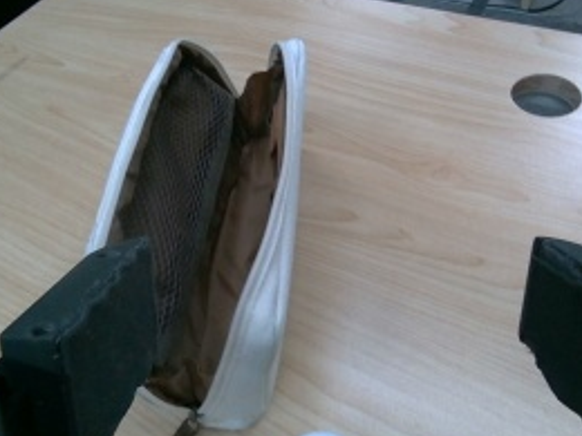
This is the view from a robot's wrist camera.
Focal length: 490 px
> is the surface at 229,90 nearer to camera compared to the surface at 148,166
no
> Using depth, how far is the surface at 229,90 from the surface at 148,166? Use a full sentence.
The surface at 148,166 lies at a distance from the surface at 229,90 of about 11.3 cm.
> How far does the surface at 202,25 lie from the point of view of this shot? Use a full sentence.
From the look of it, the surface at 202,25 is 49.2 cm from the camera.
> Where along the depth axis is the surface at 184,166, counting from the camera? Use a full sentence.
The z-distance from the camera to the surface at 184,166 is 29.0 cm.
